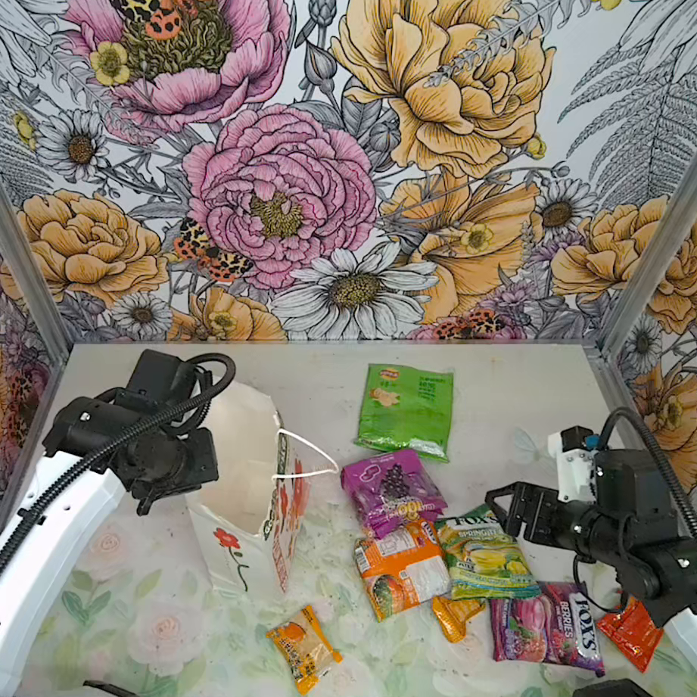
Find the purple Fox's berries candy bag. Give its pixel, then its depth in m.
(558, 624), 0.830 m
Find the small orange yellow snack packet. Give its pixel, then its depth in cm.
(301, 642), 82.7 cm
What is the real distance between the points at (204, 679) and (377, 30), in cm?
95.3
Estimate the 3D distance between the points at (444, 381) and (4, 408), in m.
0.832
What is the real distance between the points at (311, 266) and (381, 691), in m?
0.740
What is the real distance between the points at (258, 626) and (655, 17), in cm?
104.6
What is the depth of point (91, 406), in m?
0.509
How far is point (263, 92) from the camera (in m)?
0.880
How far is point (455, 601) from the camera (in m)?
0.864
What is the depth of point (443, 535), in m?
0.936
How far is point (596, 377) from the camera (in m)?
1.208
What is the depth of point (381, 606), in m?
0.857
